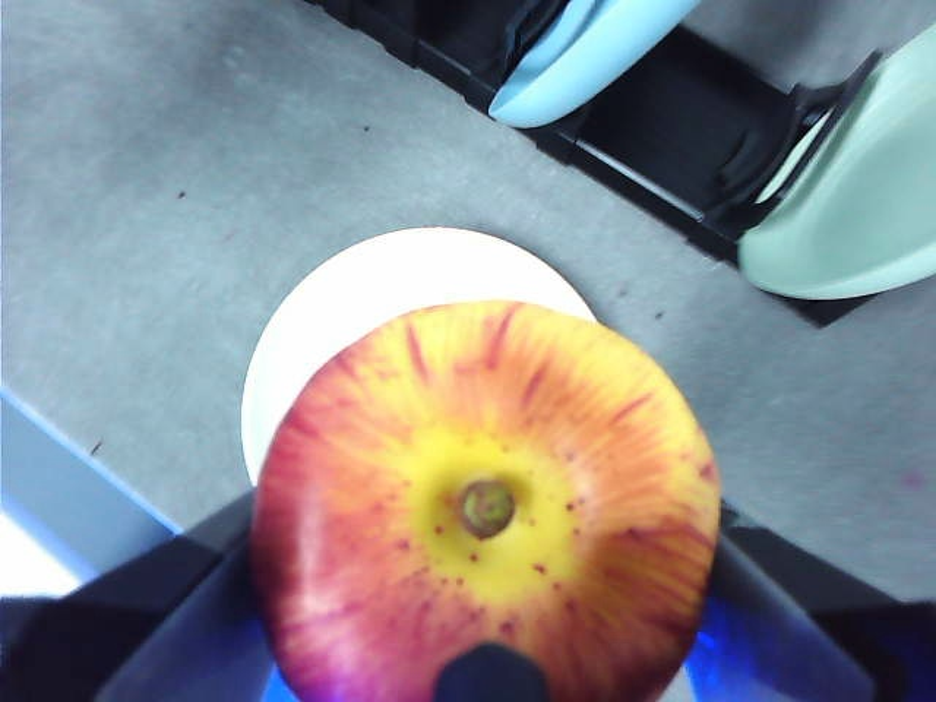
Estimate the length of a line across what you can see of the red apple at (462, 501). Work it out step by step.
Real span ≈ 6.5 cm
Edges: (258, 501), (718, 501)
Apparent span = 718 − 258 = 460 px
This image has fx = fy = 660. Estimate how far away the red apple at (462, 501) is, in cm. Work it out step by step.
Distance = focal length × real span / apparent span = 660 × 6.5 / 460 = 9.3 cm
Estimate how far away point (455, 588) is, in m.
0.084
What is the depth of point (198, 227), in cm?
40.5
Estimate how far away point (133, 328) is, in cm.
39.1
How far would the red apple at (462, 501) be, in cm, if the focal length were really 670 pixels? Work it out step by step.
Distance = focal length × real span / apparent span = 670 × 6.5 / 460 = 9.5 cm
